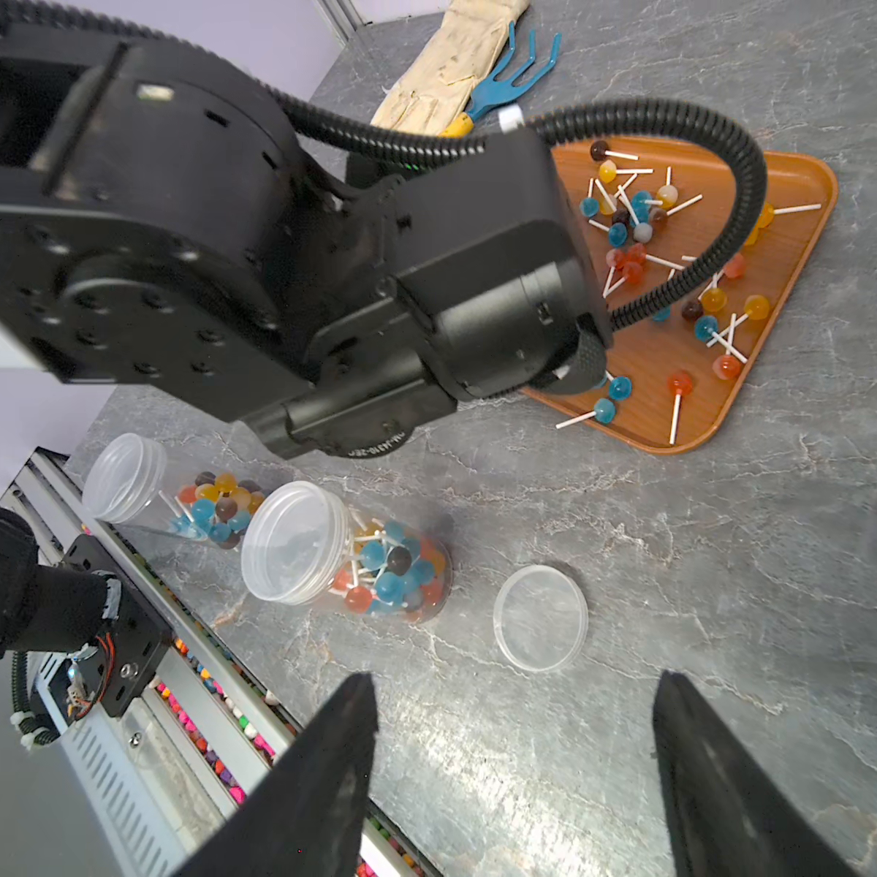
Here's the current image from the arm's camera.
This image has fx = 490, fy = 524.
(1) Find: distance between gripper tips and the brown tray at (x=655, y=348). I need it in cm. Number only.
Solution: 27.2
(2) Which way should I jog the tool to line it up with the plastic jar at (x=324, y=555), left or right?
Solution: left
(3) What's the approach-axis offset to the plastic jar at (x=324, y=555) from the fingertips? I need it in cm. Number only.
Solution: 12.1
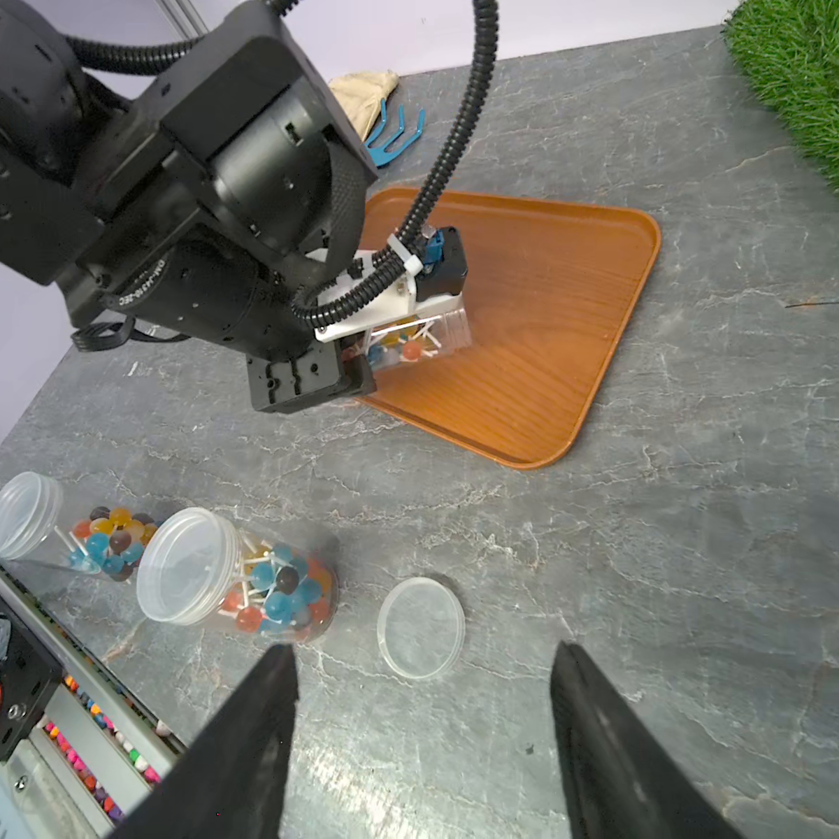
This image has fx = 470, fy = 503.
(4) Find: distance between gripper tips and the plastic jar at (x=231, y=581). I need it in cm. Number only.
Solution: 18.6
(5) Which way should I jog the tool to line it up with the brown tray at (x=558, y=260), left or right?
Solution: right
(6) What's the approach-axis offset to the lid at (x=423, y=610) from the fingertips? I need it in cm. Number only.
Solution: 15.7
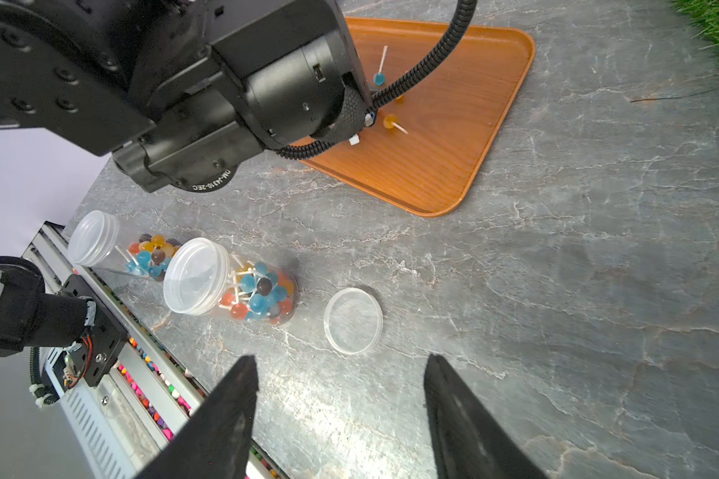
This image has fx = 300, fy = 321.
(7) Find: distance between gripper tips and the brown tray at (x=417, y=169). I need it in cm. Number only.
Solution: 25.0
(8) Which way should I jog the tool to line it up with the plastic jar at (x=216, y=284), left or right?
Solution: left
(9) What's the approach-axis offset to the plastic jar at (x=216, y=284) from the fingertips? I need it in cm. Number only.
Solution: 11.3
